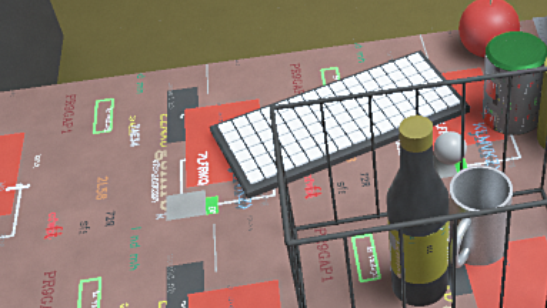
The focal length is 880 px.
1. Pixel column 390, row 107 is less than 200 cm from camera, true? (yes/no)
yes
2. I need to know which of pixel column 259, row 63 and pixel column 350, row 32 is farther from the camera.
pixel column 350, row 32
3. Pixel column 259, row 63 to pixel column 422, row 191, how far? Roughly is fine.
48 cm
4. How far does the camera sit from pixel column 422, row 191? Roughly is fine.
79 cm
